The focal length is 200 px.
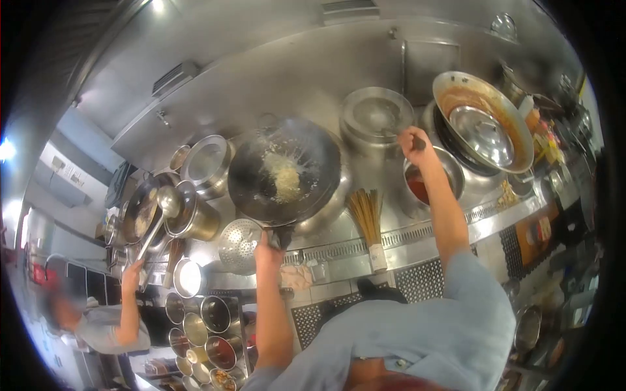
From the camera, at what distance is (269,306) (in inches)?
16.99

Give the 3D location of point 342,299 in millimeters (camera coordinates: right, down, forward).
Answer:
(273, 719, 1267)

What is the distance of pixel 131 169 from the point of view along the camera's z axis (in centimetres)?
139.2

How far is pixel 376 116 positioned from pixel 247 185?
1.995ft

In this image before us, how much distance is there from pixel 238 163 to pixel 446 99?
3.135 ft

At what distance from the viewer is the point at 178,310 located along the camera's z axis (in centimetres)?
72.5

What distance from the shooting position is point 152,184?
3.133ft

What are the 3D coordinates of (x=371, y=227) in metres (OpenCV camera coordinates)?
(0.235, 0.102, 0.661)

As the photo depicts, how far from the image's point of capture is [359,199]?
2.359 feet

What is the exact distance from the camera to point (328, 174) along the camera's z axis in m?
0.70

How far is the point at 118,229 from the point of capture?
94.3 cm

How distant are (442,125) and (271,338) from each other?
979 millimetres

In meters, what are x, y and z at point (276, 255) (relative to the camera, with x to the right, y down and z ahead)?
(-0.074, 0.161, 0.535)

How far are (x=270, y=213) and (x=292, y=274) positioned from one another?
238mm

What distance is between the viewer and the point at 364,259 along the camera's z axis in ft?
2.19

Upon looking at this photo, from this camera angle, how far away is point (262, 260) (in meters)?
0.51

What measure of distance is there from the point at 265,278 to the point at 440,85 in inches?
38.06

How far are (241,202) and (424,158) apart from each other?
61.7 cm
